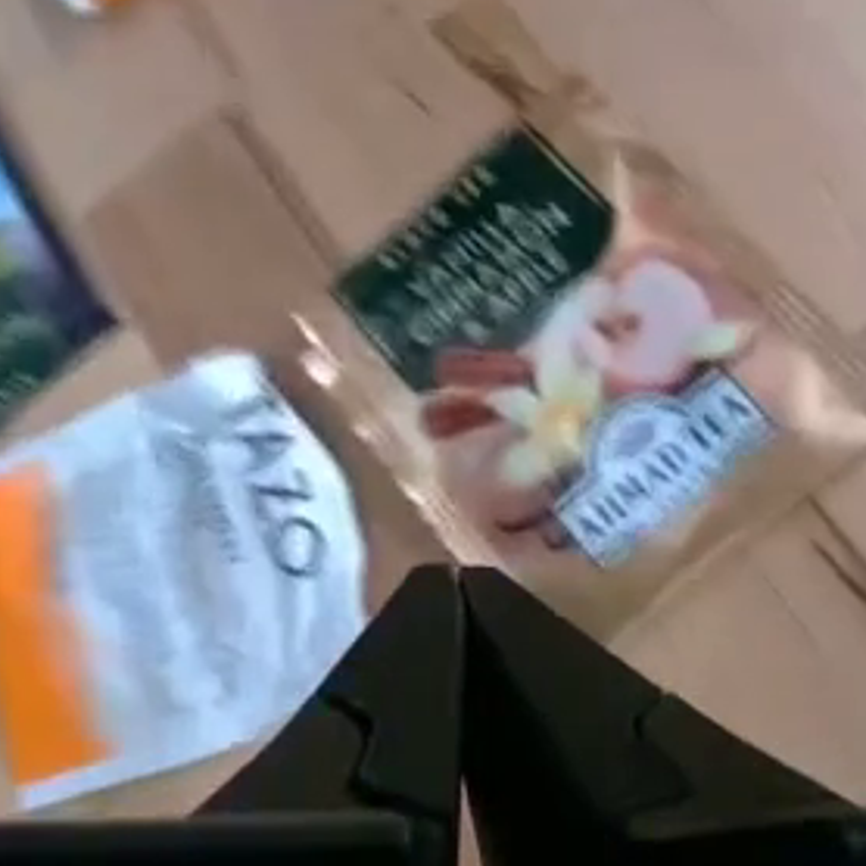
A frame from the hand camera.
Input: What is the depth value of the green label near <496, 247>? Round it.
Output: Somewhere near 7 in.
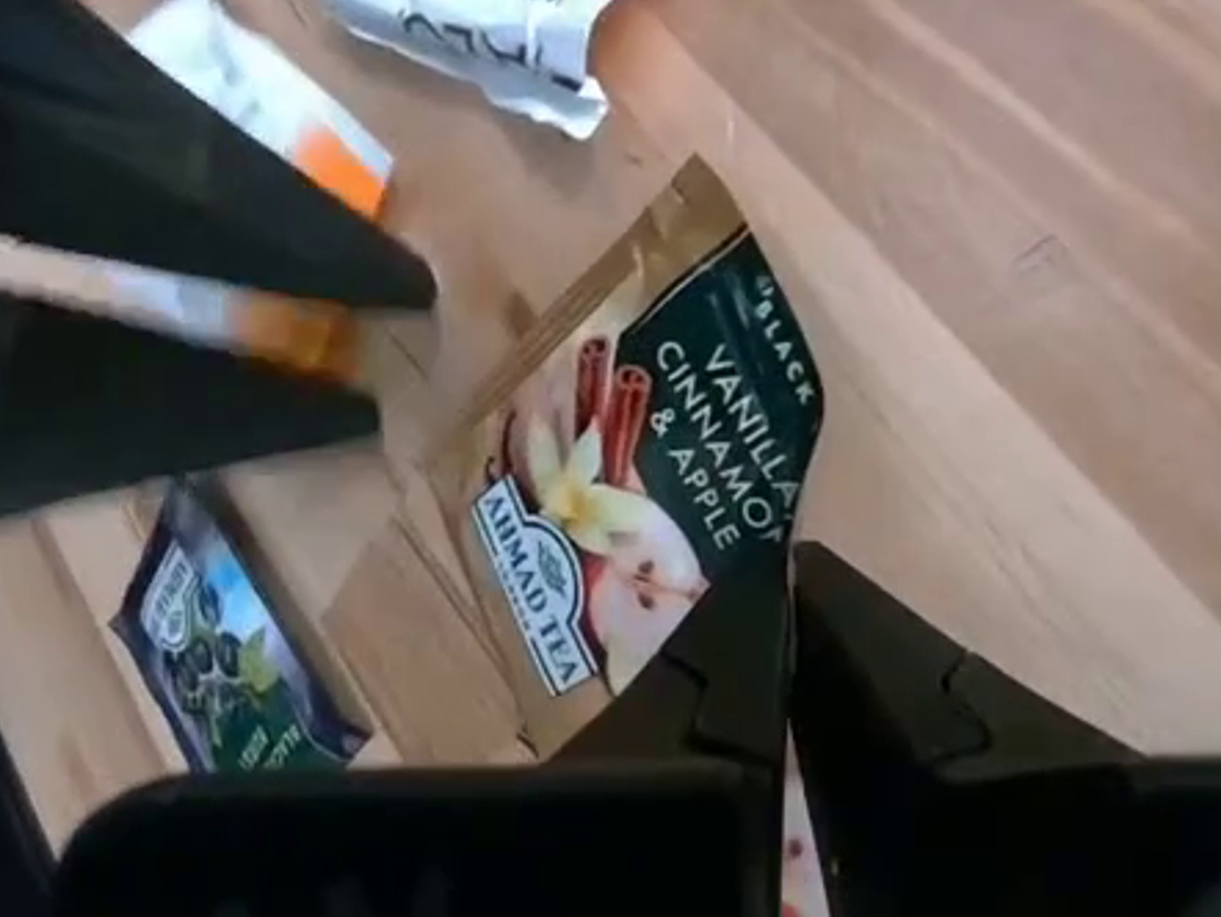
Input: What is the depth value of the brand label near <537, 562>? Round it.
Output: Somewhere near 6 in.
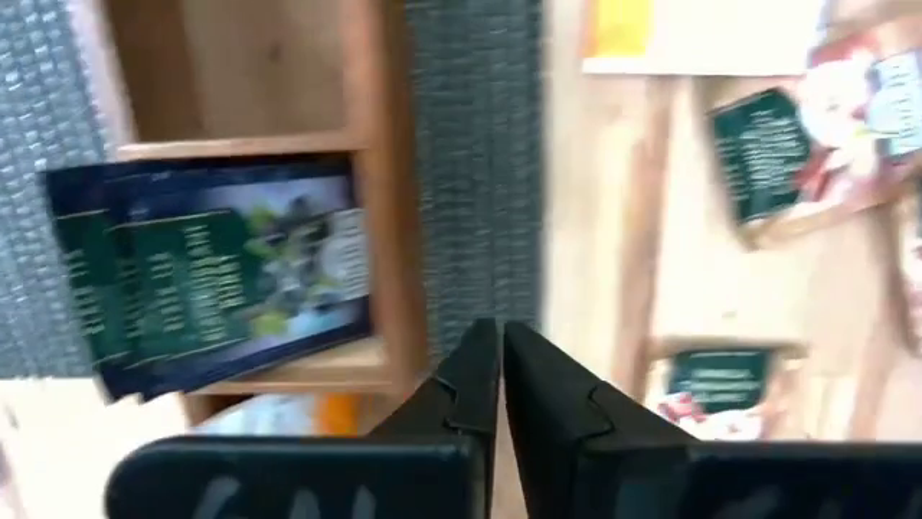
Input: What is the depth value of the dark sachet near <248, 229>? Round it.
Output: Somewhere near 5 in.
